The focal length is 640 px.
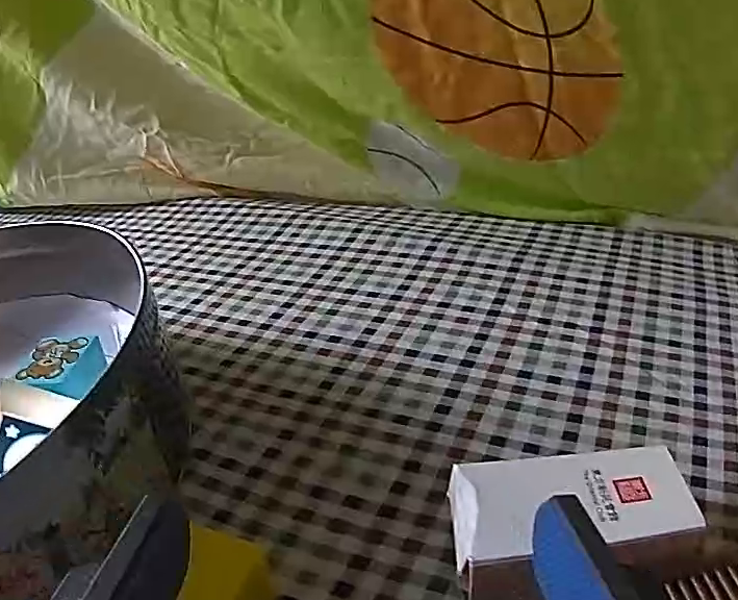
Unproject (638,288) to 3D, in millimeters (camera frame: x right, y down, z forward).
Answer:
(153, -8, 341)

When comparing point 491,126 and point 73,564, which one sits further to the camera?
point 491,126

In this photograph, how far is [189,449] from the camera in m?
0.253

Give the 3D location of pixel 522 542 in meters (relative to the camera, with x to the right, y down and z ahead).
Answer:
(0.044, 0.069, 0.171)

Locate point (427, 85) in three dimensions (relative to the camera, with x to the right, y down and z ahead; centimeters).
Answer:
(3.7, -13.5, 38.7)

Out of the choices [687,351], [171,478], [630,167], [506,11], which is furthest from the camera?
[630,167]

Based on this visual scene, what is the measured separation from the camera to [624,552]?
6.54 inches

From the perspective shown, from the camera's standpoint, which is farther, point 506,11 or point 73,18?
point 73,18

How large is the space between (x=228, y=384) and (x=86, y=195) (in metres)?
0.323

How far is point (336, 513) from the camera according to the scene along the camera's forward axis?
218mm

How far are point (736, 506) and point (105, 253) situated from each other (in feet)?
0.994

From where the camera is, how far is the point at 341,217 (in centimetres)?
45.3

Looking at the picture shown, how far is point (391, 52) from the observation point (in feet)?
1.247

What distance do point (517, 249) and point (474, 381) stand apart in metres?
0.136

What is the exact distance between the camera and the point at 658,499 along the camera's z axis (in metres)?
0.177

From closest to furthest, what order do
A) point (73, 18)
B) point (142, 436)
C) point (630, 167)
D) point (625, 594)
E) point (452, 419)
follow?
point (625, 594) < point (142, 436) < point (452, 419) < point (630, 167) < point (73, 18)

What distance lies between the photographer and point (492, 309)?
33.5cm

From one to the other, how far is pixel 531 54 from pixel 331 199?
191mm

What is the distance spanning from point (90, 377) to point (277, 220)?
0.761 ft

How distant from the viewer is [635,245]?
1.290 ft

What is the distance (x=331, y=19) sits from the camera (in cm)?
38.0

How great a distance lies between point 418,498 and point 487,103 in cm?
25.5

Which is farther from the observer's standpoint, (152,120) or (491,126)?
(152,120)
